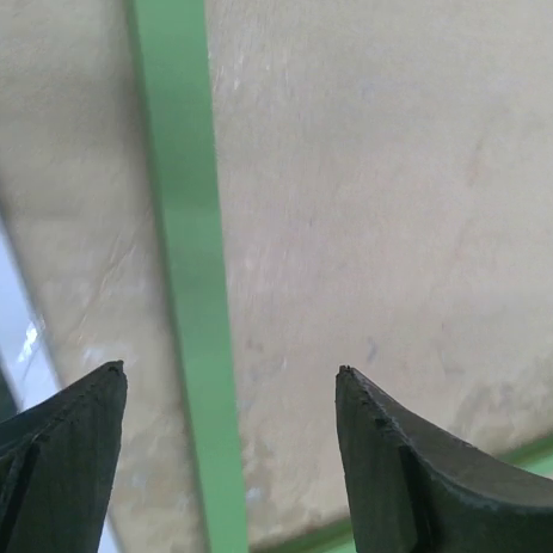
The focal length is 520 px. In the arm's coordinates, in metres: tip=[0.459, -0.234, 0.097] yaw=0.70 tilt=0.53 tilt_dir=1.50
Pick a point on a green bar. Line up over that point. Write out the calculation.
Green bar: at (200, 228)
Where the gripper would land: (183, 296)
Offset right in the picture ≈ 0.006 m
Offset up in the picture ≈ 0.026 m
Picture right, in the arm's axes = (cos(yaw), sin(yaw)) = (cos(0.70), sin(0.70)) = (0.765, 0.644)
Picture up, in the arm's axes = (-sin(yaw), cos(yaw)) = (-0.644, 0.765)
Move = offset right · picture right + offset up · picture up = 0.006 · (0.765, 0.644) + 0.026 · (-0.644, 0.765) = (-0.012, 0.024) m
Goal = tip + move = (0.459, -0.234) + (-0.012, 0.024) = (0.447, -0.210) m
Distance to move = √((-0.012)² + 0.024²) = 0.027 m
Lined up already (within 0.02 m)? 0.027 ≥ 0.02, so no
